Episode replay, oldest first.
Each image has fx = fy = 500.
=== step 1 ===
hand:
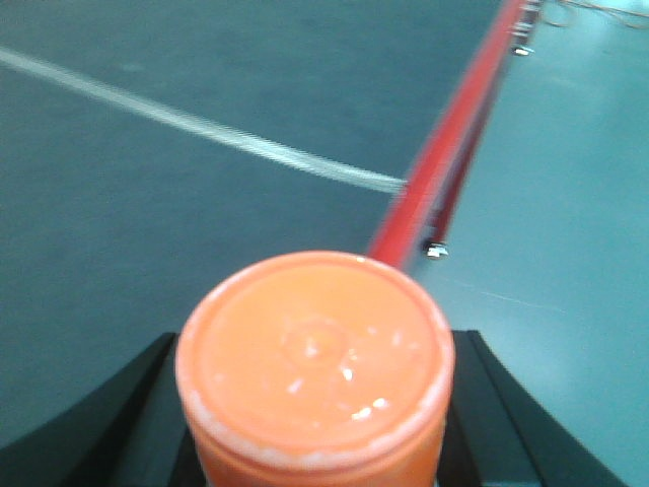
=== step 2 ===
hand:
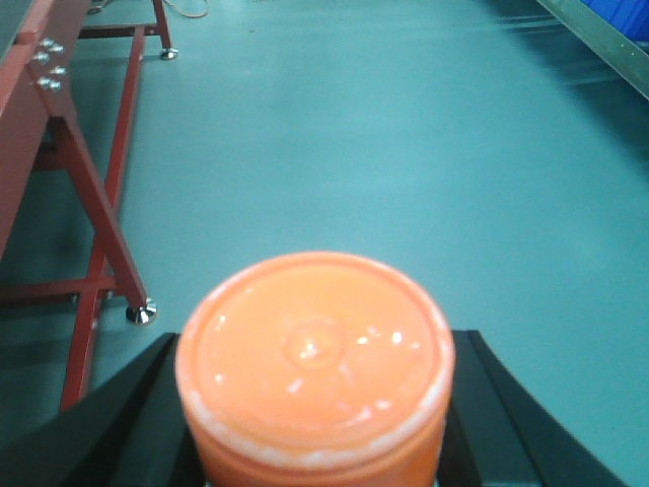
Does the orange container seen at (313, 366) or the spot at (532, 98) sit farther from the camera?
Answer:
The spot at (532, 98).
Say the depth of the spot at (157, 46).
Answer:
217.2 centimetres.
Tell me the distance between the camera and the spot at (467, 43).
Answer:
229.4 centimetres.
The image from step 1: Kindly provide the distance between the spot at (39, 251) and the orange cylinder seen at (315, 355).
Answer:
47.5 centimetres.
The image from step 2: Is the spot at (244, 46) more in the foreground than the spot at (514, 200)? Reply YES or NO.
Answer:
NO.
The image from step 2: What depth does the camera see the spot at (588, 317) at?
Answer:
137.3 centimetres.
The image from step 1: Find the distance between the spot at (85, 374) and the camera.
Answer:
39.2 centimetres.
